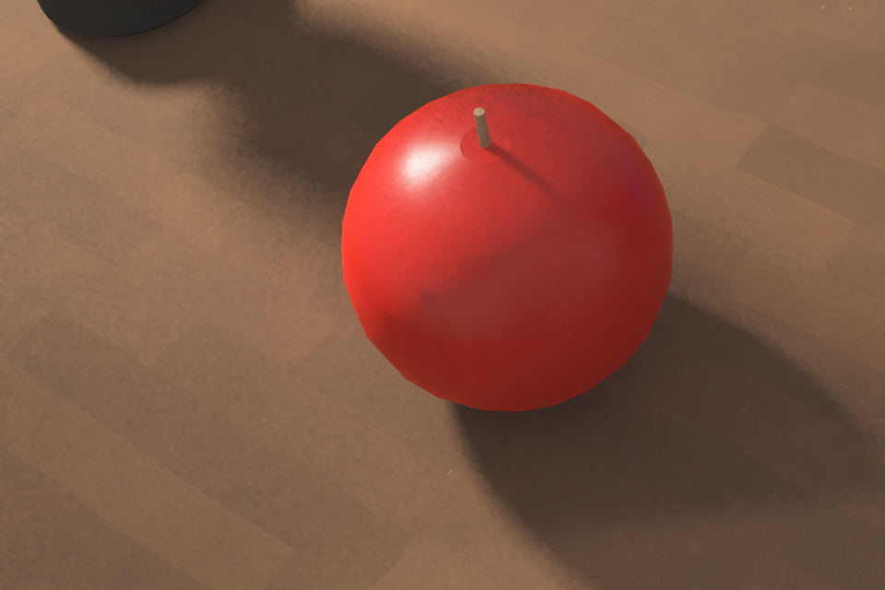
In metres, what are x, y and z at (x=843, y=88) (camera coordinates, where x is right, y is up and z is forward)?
(0.115, 0.059, 0.412)

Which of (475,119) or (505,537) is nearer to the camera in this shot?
(475,119)

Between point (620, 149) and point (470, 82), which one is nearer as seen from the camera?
point (620, 149)

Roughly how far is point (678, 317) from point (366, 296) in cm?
9.0

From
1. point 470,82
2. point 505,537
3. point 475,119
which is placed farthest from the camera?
point 470,82

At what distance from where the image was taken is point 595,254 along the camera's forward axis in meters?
0.314

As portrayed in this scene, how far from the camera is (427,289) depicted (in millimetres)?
316

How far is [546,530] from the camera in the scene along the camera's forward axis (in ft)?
1.125

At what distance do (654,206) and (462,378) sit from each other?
2.32 inches

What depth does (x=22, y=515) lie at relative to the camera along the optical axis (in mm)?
370

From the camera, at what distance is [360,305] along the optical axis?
1.100 ft

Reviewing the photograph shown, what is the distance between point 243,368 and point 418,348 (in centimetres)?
7.9

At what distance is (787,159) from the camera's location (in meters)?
0.400

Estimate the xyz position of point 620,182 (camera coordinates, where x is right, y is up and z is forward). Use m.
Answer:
(0.040, 0.025, 0.322)

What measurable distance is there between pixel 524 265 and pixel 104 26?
0.220 metres

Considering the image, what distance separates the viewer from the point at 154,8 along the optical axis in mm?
467

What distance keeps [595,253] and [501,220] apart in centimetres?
2.2

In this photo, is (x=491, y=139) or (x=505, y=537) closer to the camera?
(x=491, y=139)

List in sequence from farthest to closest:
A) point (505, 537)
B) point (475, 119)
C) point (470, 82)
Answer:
point (470, 82)
point (505, 537)
point (475, 119)

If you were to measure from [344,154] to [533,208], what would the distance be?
129 millimetres

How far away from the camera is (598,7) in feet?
1.473

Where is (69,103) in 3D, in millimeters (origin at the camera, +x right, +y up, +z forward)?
(-120, 62, 463)

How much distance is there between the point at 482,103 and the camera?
0.330 m
